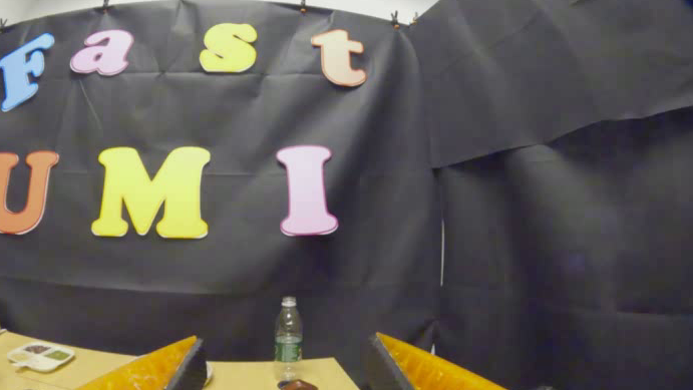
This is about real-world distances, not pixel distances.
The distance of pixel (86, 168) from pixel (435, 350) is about 1.310 m.
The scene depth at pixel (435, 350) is 0.958 m.
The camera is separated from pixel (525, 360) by 0.640 m.
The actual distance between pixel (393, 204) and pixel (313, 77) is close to 0.550 m.
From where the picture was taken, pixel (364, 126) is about 1.036 m away.
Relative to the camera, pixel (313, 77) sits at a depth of 1.046 m.
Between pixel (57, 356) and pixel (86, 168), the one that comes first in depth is pixel (57, 356).
